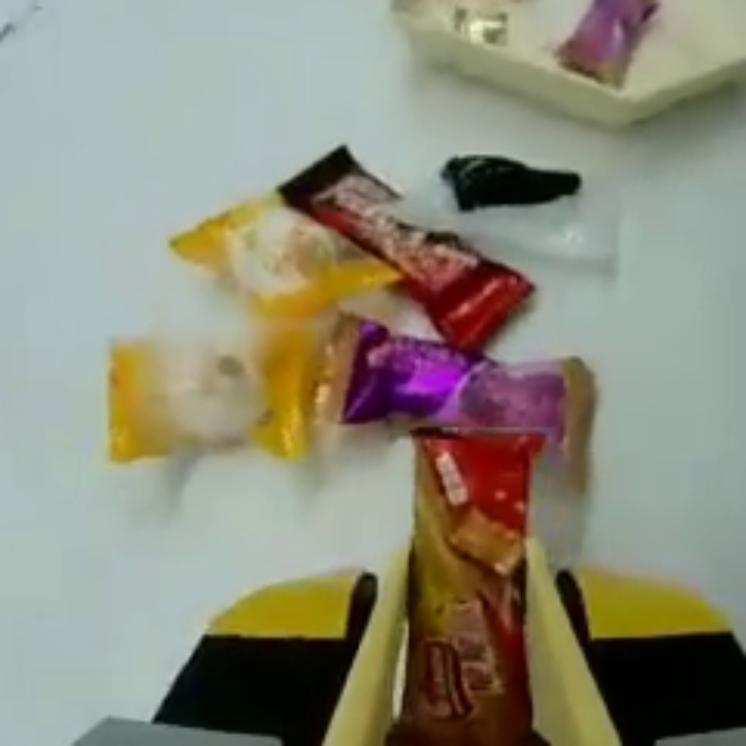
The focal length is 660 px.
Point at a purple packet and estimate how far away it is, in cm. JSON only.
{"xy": [385, 379], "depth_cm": 19.5}
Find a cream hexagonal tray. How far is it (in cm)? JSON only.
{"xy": [722, 23], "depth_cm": 32.0}
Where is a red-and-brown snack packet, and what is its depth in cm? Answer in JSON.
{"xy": [459, 735], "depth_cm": 10.3}
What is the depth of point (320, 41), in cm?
31.3
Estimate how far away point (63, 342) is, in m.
0.217
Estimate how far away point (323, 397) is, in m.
0.194
